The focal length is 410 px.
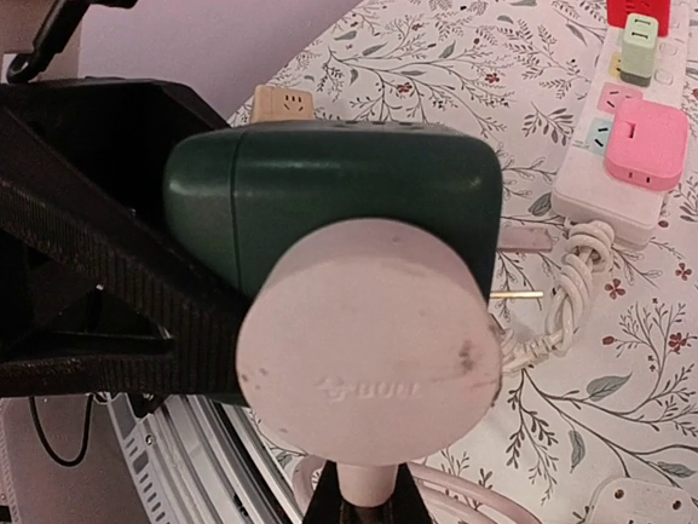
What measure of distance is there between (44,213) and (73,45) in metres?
0.082

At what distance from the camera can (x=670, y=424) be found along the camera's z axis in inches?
7.46

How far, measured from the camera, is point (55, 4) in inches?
2.89

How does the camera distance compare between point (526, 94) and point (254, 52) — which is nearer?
point (526, 94)

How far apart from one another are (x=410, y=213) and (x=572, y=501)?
9.67 inches

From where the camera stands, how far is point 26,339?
73 mm

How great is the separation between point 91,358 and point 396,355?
0.059 metres

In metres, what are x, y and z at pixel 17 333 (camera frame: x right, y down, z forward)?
(-0.075, 0.017, 0.072)

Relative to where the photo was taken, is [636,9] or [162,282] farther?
[636,9]

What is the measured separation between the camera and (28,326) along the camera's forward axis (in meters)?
0.075

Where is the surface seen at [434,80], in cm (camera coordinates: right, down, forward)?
(8.5, -18.1, 37.9)

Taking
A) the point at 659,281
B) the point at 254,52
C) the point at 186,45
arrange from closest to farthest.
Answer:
the point at 659,281 < the point at 186,45 < the point at 254,52

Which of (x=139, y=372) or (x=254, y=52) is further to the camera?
(x=254, y=52)

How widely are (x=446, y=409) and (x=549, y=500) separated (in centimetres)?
23.0

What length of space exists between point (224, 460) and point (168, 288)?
1.027 ft

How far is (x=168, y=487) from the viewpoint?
327mm

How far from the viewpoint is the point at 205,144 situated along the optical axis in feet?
0.212

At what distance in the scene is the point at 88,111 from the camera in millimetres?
96

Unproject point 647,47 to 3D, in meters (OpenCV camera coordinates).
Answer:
(0.213, -0.153, 0.213)

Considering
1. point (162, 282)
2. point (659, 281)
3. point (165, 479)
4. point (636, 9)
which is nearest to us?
point (162, 282)

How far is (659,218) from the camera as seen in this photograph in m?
0.239

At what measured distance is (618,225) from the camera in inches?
9.13
